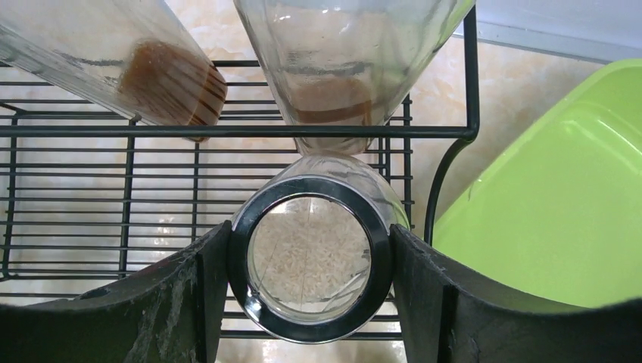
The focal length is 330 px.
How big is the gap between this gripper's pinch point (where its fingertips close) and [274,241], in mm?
23

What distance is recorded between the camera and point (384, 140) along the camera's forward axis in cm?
38.4

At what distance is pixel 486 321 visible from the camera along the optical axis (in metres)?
0.065

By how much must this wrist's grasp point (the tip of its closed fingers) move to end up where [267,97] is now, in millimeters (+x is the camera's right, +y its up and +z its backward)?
(-60, 123, -240)

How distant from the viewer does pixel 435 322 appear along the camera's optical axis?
92 mm

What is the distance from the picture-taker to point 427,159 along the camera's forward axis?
0.381m

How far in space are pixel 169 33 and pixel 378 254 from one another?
0.146 metres

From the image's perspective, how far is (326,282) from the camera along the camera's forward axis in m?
0.130

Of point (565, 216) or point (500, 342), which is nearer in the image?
point (500, 342)

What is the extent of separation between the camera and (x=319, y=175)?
0.129 m

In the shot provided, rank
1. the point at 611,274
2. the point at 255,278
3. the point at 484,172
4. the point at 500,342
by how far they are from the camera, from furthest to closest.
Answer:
the point at 611,274, the point at 484,172, the point at 255,278, the point at 500,342

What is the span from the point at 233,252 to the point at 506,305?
0.098 meters

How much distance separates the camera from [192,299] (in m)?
0.097

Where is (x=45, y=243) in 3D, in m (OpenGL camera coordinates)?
(-0.323, -0.071, -0.379)

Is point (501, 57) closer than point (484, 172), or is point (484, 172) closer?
point (484, 172)

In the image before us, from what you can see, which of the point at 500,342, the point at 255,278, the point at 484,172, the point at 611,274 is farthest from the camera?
the point at 611,274

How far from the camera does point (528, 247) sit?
0.369 meters

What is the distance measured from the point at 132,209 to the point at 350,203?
1.130 ft

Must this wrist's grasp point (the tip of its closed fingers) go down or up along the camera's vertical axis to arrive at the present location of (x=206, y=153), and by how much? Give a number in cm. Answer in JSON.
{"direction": "up", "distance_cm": 5.5}

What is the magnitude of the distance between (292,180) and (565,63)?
0.426 meters

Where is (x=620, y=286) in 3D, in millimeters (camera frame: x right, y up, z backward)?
(336, -115, -364)

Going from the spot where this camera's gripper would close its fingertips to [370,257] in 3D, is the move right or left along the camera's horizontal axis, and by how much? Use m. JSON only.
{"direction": "right", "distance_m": 0.023}

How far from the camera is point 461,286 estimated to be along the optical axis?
7.9 cm

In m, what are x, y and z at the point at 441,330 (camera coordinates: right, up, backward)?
(0.032, -0.040, -0.088)

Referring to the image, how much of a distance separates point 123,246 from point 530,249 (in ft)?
1.533

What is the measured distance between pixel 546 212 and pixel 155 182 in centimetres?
45.5

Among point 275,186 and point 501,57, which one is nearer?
point 275,186
